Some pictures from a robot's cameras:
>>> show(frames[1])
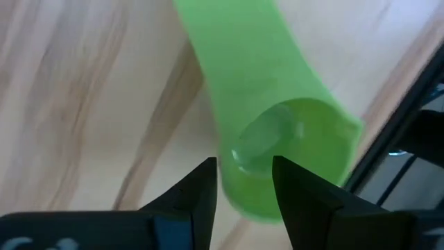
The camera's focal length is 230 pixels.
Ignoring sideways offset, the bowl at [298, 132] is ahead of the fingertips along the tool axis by 0.038 m.
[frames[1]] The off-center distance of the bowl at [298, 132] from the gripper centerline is 0.038 m to the right.
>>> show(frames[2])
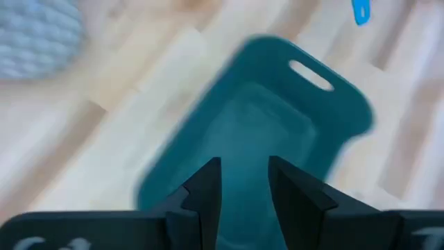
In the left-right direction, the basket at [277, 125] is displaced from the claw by 0.057 m to the right.
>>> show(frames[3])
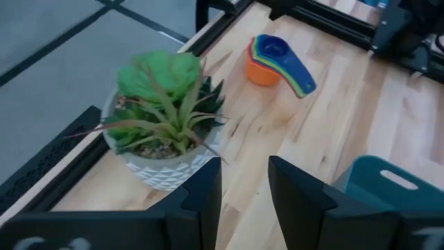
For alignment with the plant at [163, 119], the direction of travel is left.
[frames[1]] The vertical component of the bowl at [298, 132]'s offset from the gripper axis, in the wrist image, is 0.003 m up.
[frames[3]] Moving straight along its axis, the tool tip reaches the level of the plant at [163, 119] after 0.096 m.
